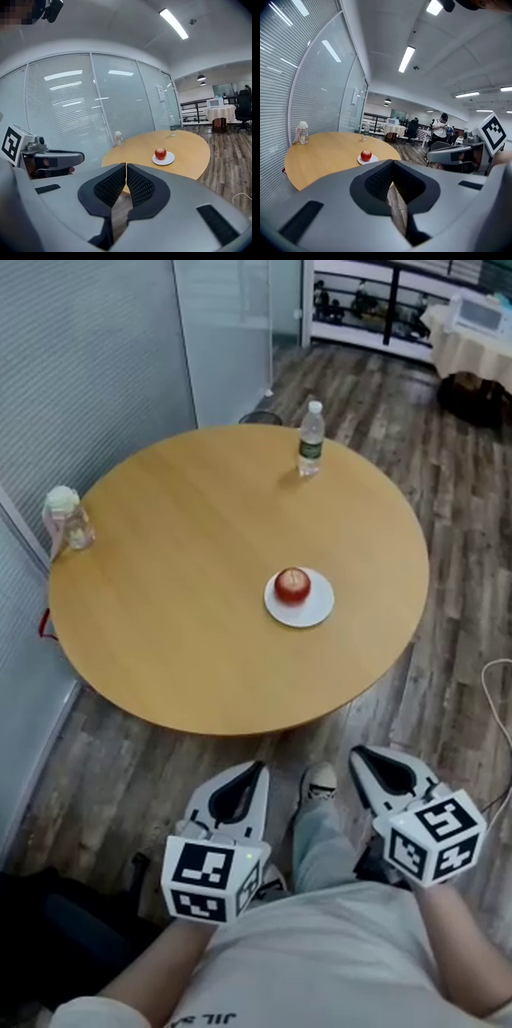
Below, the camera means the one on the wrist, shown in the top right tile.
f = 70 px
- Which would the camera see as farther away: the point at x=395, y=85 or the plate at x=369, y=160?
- The point at x=395, y=85, it's more distant.
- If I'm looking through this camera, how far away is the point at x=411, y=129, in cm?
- Roughly 326.4 centimetres from the viewpoint.
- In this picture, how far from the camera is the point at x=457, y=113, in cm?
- Roughly 382.0 centimetres from the viewpoint.
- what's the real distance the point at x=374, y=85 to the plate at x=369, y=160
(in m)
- approx 3.538 metres
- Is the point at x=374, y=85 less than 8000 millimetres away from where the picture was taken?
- Yes
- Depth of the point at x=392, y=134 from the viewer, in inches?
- I'd say 128.2 inches.
